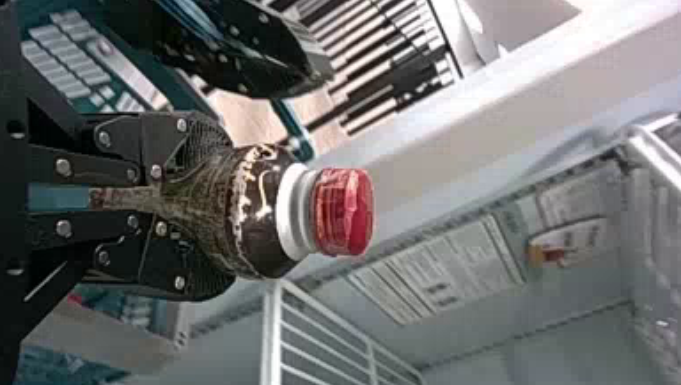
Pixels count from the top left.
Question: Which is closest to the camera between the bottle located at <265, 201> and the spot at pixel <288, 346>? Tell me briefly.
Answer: The bottle located at <265, 201>, I think.

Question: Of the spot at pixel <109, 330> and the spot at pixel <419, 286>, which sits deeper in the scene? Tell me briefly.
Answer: My answer is the spot at pixel <419, 286>.

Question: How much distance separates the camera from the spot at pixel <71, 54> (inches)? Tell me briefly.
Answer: About 14.5 inches from the camera.

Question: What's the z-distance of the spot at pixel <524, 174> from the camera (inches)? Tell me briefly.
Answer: I'd say 11.2 inches.

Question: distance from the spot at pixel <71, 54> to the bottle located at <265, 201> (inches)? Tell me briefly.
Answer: Estimated: 13.8 inches.

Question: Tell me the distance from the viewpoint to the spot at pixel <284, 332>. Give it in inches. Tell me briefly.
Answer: That's 12.2 inches.

